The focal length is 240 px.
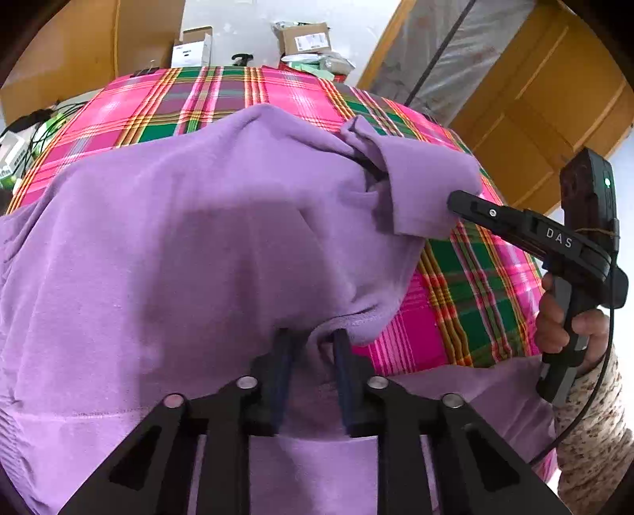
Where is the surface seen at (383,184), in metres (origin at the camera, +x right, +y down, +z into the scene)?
(0.054, -0.070, 0.180)

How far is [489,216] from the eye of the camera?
5.63 inches

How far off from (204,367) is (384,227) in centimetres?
15.1

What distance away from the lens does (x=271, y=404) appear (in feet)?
0.225

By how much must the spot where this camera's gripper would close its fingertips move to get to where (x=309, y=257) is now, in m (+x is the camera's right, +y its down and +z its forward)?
(-0.003, -0.043, 0.004)

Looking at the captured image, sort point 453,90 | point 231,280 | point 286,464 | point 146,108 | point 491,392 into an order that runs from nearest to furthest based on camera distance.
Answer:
1. point 286,464
2. point 231,280
3. point 491,392
4. point 146,108
5. point 453,90

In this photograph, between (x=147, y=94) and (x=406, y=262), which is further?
(x=147, y=94)

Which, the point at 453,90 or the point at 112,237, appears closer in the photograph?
the point at 112,237

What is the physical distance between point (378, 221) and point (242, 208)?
99 mm

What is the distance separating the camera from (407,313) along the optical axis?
0.545ft

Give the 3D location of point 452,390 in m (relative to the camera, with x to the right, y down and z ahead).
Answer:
(0.092, 0.080, 0.132)

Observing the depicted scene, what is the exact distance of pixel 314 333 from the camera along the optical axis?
0.397 feet

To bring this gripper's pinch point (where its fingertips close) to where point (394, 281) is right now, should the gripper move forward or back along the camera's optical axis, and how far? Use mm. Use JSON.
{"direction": "forward", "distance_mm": 31}

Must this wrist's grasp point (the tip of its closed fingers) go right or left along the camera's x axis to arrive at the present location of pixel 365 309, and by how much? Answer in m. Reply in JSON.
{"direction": "right", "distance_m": 0.029}

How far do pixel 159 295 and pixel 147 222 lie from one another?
0.049 m

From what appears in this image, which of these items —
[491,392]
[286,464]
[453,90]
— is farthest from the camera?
[453,90]

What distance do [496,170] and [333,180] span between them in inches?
54.93

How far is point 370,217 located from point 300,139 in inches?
3.60

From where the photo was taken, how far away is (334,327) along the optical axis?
12.5cm

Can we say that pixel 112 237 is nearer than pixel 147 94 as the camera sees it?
Yes

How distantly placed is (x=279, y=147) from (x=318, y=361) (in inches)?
6.33

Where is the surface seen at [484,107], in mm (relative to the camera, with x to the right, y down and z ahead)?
(1100, -1070, 1029)

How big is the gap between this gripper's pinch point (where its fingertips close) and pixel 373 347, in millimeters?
42

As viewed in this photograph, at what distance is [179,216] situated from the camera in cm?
13.0

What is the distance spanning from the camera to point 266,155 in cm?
16.8

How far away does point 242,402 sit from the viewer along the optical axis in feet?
0.221

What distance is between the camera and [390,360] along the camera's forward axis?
14.5cm
